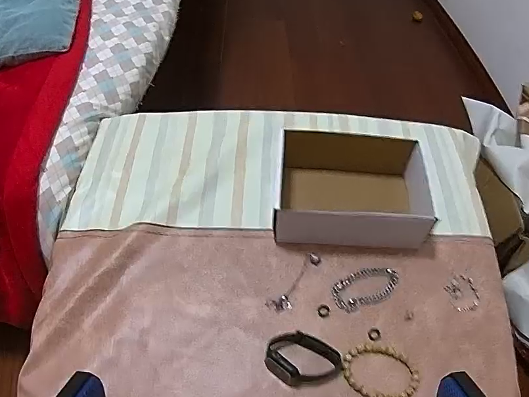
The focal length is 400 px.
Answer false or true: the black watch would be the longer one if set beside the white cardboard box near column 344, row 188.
False.
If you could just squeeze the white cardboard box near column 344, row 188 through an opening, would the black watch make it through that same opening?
Yes.
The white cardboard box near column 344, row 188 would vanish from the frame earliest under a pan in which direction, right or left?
Left.
